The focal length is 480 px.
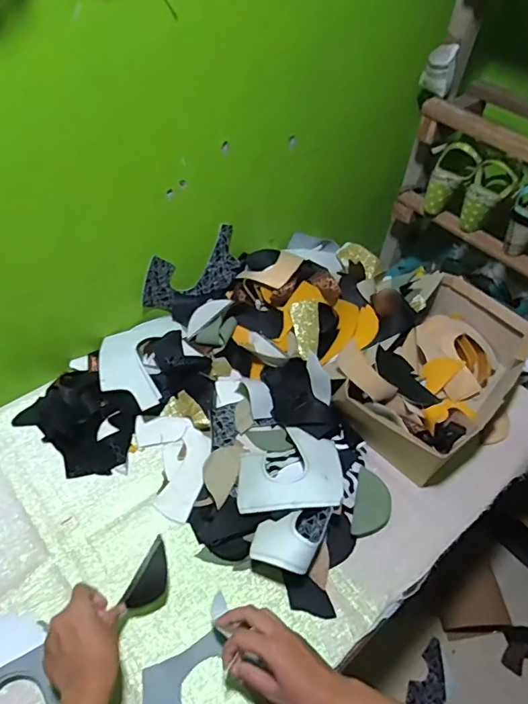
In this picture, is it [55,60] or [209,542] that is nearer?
[55,60]

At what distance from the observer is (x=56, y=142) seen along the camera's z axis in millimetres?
612

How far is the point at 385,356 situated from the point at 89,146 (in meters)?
0.53

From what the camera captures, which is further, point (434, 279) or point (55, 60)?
point (434, 279)

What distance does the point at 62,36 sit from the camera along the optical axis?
0.52m

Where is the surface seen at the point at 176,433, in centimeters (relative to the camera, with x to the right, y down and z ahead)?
(-14.0, 13.0, 76.6)

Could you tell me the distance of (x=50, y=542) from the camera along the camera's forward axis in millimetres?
656

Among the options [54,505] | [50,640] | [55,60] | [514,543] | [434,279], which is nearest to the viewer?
[50,640]

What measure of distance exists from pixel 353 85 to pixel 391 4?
0.13 m

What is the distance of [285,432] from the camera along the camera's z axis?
0.78 m

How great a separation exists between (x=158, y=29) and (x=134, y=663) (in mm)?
763

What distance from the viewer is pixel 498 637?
1.29 metres

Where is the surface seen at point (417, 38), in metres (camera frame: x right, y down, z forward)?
(0.287, -0.585, 0.897)

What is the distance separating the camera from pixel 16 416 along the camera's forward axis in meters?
0.77

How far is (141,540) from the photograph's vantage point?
0.67 meters

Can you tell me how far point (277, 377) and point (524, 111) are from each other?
0.75m

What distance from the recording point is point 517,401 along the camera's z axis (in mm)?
875

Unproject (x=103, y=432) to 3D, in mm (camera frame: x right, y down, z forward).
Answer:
(-248, 124, 741)

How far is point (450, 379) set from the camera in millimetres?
838

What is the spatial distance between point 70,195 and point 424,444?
0.62 metres

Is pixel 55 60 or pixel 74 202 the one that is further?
pixel 74 202

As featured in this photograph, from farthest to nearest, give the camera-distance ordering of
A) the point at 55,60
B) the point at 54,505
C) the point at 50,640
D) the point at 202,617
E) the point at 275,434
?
the point at 275,434
the point at 54,505
the point at 202,617
the point at 55,60
the point at 50,640

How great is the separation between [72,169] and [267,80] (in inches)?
13.04
